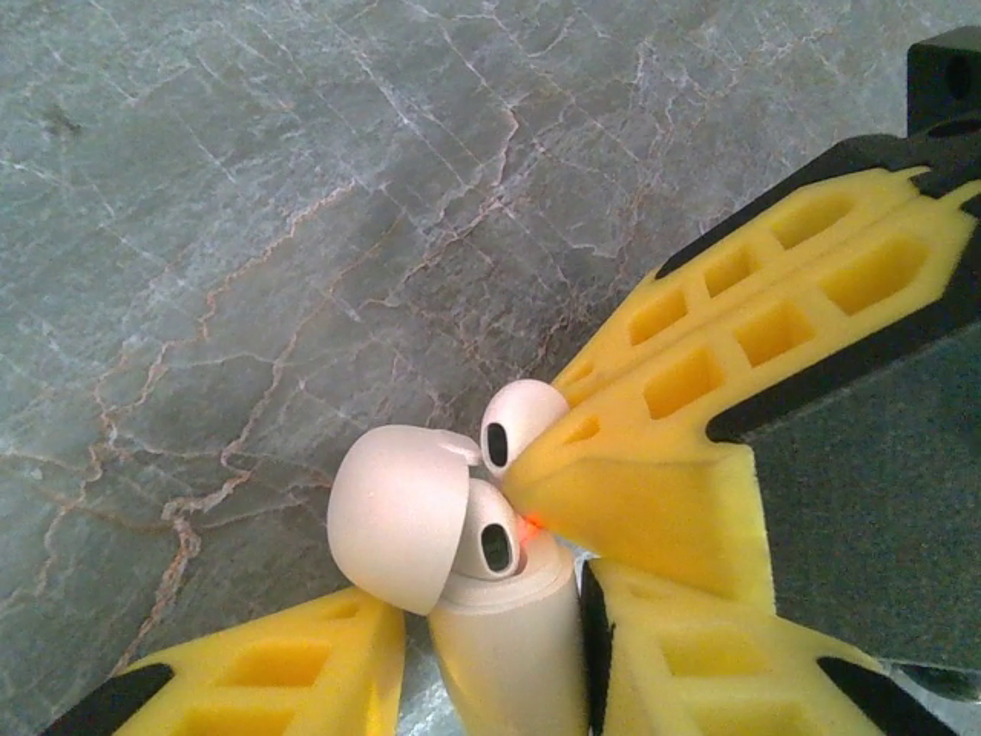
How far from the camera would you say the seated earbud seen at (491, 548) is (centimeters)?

7.9 cm, roughly.

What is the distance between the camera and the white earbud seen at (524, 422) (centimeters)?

It's about 8.6 cm away.

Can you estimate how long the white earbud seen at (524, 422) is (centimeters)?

around 1.4 cm

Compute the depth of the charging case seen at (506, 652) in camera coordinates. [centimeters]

Approximately 7.6 cm.

